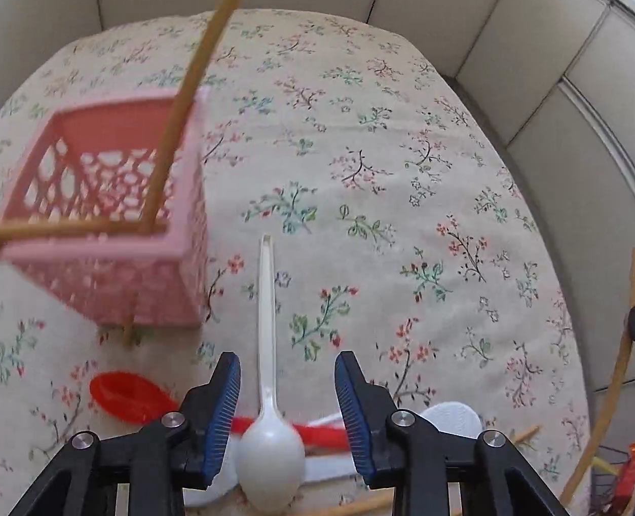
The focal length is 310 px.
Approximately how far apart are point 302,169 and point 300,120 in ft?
0.211

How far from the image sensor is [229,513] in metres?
0.121

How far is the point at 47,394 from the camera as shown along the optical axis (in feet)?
0.391

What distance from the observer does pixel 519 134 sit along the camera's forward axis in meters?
0.754

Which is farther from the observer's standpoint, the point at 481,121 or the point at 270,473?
the point at 481,121

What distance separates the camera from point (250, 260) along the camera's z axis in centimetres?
19.0

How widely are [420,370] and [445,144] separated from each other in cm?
24.1

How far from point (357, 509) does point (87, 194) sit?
0.760 ft

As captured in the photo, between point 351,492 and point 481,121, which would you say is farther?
point 481,121

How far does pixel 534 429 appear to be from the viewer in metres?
0.181

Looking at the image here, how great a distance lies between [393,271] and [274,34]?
1.165 feet

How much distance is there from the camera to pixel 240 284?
182 millimetres

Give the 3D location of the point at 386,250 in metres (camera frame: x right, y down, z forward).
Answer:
(0.049, -0.006, 0.219)

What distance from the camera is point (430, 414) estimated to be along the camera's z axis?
172 millimetres

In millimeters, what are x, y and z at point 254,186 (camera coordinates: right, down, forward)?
(-45, -52, 218)

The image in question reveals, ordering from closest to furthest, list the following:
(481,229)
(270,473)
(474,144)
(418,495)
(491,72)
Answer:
(418,495)
(270,473)
(481,229)
(474,144)
(491,72)

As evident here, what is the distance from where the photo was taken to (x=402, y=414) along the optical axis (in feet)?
0.253

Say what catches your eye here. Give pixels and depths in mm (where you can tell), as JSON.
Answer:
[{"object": "red spoon", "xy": [130, 397], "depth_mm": 129}, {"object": "white plastic spoon", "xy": [268, 431], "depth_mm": 134}, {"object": "pink lattice basket", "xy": [153, 286]}]
